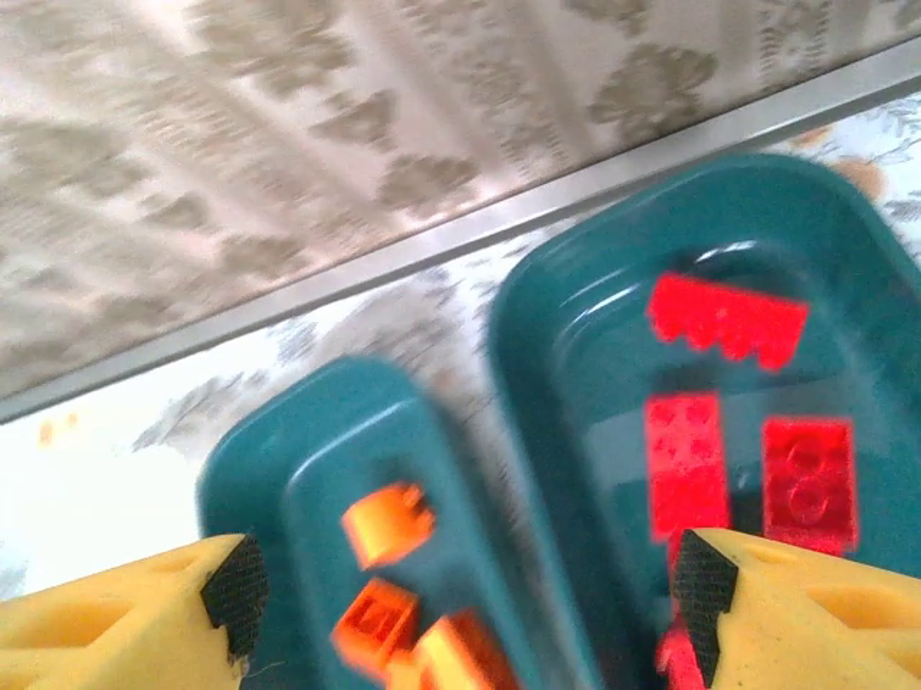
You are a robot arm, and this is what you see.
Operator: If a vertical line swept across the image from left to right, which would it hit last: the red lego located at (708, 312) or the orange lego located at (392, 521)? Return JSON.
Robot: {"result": "the red lego"}
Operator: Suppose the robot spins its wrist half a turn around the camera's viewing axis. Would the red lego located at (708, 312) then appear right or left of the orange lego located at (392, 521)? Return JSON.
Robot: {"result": "left"}
